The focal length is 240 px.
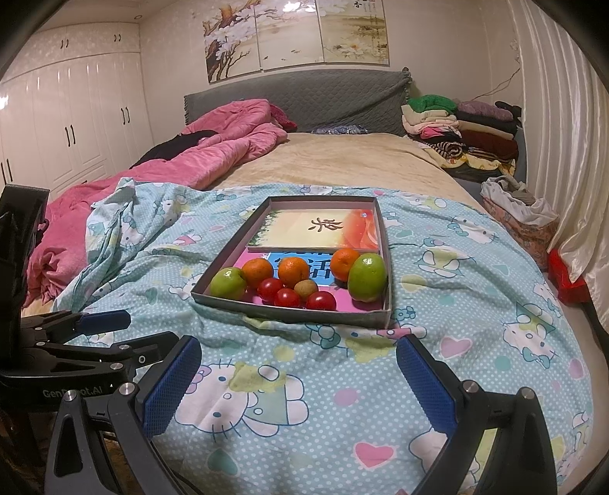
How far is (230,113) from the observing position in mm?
1607

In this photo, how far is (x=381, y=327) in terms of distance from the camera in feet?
0.70

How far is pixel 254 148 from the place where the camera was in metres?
1.08

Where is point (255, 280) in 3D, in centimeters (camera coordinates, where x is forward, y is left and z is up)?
(27.4, 5.8, -3.8)

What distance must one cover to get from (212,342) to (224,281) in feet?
0.23

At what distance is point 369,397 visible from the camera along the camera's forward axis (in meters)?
0.17

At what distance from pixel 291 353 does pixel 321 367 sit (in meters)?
0.03

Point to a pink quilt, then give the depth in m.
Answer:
[210, 152], 0.811 m

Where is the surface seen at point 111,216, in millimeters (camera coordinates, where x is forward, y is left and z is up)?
(370, 400, 76)

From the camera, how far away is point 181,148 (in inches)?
49.83

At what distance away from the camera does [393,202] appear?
0.48m

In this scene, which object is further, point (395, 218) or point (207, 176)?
point (207, 176)

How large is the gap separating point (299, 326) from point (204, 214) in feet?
1.30

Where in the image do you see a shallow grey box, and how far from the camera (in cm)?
[291, 313], 22.5 cm

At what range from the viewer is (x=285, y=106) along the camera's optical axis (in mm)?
1832

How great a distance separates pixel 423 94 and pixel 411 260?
211.5cm

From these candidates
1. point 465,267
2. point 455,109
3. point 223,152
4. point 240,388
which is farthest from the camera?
point 455,109

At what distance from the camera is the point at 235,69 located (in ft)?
5.96

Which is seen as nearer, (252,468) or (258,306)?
(252,468)
